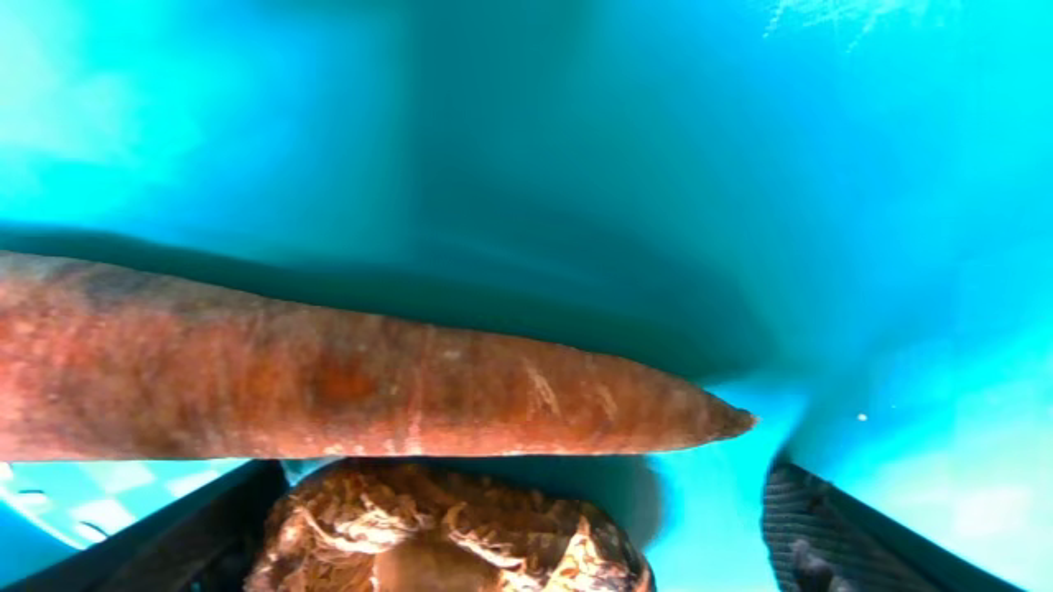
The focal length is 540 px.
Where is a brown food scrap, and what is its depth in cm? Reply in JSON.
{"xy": [389, 527], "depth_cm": 7.4}
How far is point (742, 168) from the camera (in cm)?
6.8
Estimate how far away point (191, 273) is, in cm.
7.8
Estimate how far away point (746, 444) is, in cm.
9.1
